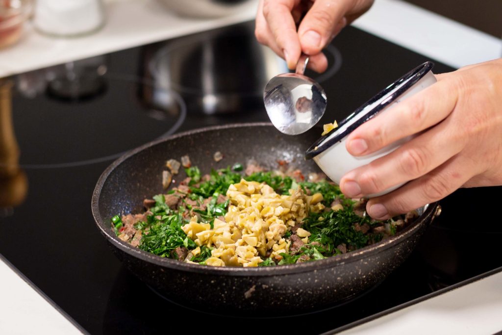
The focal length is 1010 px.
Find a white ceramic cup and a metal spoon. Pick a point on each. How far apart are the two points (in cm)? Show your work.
White ceramic cup: at (375, 106), depth: about 70.0 cm
Metal spoon: at (294, 101), depth: about 82.2 cm
Difference in the image plane: about 5.3 cm
Depth difference = 82.2 - 70.0 = 12.2 cm
Total distance = sqrt(difference in the image plane^2 + depth difference^2) = sqrt(5.3^2 + 12.2^2) = 13.3 cm
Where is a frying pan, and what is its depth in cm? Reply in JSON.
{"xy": [239, 281], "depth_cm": 68.0}
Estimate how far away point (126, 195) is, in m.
0.83
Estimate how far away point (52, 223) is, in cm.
84.9
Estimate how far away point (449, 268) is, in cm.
78.4
